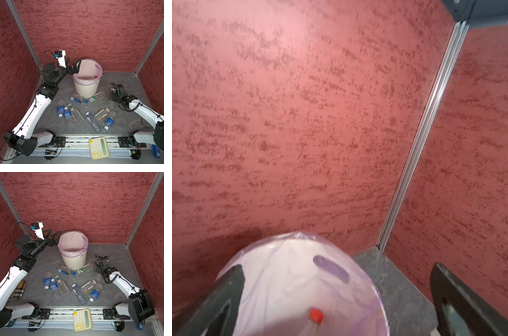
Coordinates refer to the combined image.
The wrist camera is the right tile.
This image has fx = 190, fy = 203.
In the hand cam, gripper up or down to aim squarely at the red-capped bottle at [315, 316]? Answer in a sentence. The gripper, to aim squarely at the red-capped bottle at [315, 316], must move in the image down.
What is the remaining forward travel for the fingers to reach the red-capped bottle at [315, 316]? Answer in a sentence. The axial distance from the jaws to the red-capped bottle at [315, 316] is 17.4cm.
Which way must you shift to be aligned with the red-capped bottle at [315, 316]: left or right? Answer in a sentence. To bring the tool in line with the red-capped bottle at [315, 316], nudge it left.
